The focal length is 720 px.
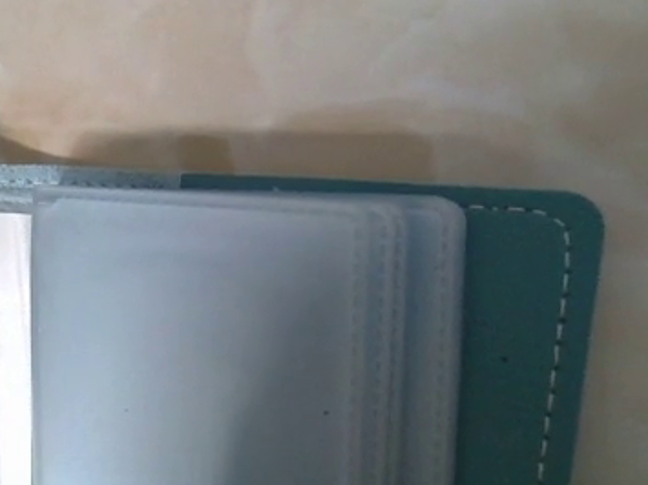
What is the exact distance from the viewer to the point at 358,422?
9.2 cm

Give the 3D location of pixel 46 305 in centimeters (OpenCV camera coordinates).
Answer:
(-4.4, 1.0, 10.8)

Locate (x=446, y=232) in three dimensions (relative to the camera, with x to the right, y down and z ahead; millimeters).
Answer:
(15, -1, 91)

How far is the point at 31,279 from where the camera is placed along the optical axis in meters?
0.111

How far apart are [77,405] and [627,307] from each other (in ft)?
0.260

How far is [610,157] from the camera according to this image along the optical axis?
0.095m

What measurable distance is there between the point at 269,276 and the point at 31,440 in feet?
0.187

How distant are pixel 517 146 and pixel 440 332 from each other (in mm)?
27

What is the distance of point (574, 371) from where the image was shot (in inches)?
3.73

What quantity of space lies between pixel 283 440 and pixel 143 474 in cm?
2.5

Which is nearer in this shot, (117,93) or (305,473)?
(305,473)

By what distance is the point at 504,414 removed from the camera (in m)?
0.094

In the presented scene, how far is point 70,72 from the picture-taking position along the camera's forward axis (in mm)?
117

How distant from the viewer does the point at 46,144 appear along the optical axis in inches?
4.71

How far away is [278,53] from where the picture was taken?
0.350ft

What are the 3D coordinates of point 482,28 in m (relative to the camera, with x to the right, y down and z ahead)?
(0.020, -0.028, 0.099)

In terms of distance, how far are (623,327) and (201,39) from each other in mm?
72

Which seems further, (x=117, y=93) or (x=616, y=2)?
(x=117, y=93)

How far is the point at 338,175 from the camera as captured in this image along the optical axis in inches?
4.16

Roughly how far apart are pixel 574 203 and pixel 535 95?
15 mm

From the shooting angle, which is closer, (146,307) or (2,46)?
(146,307)
